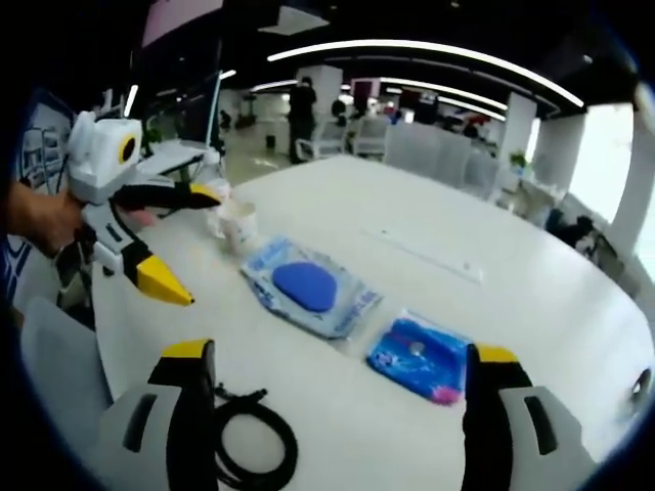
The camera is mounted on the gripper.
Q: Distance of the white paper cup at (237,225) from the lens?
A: Somewhere near 13.1 inches.
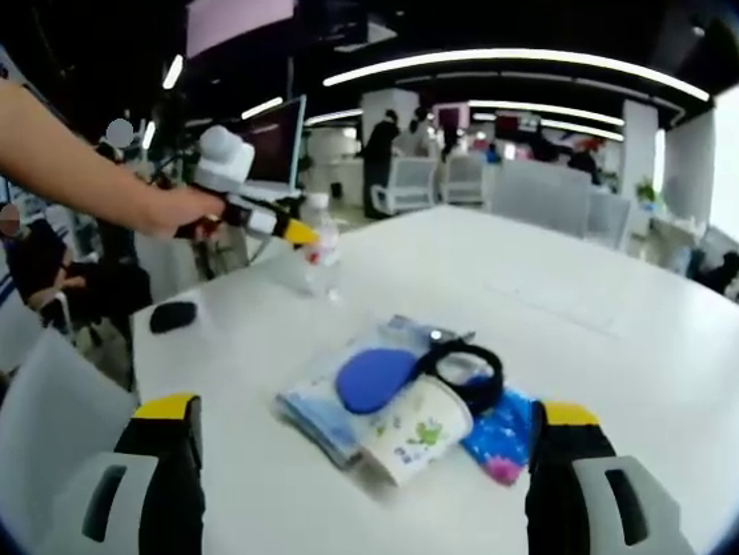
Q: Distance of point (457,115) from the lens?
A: Somewhere near 114.6 inches.
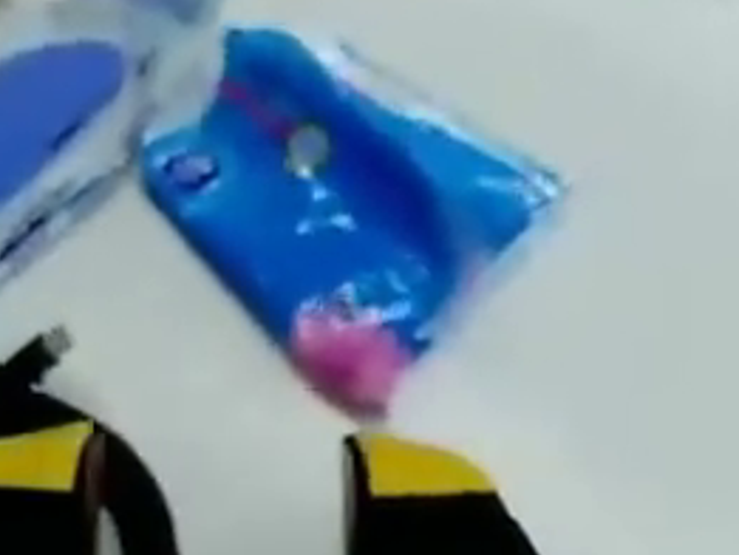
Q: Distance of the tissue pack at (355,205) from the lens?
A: Somewhere near 7.5 inches.
